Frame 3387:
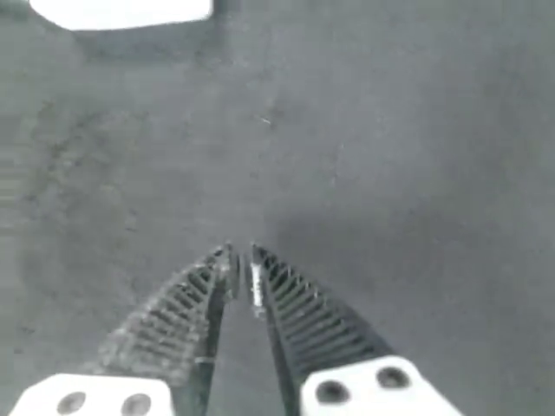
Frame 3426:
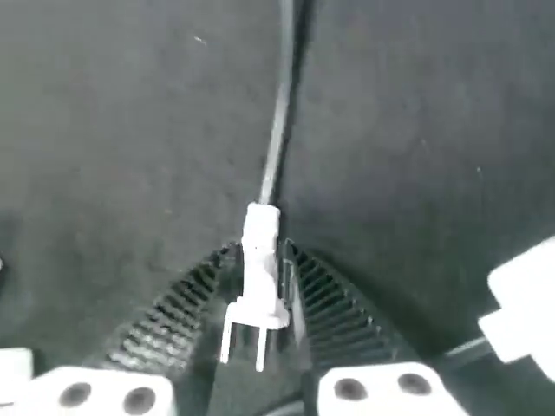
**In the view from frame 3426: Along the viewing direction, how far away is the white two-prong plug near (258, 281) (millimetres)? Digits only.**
125

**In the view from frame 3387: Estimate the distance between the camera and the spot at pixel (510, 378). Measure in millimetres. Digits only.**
171

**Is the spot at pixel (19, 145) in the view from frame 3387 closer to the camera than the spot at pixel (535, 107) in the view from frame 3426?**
no

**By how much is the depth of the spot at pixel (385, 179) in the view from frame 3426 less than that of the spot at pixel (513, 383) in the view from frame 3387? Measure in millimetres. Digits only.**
51

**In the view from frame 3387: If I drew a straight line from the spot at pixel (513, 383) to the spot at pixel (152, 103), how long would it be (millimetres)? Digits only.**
188

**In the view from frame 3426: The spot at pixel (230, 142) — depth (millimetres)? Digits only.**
136

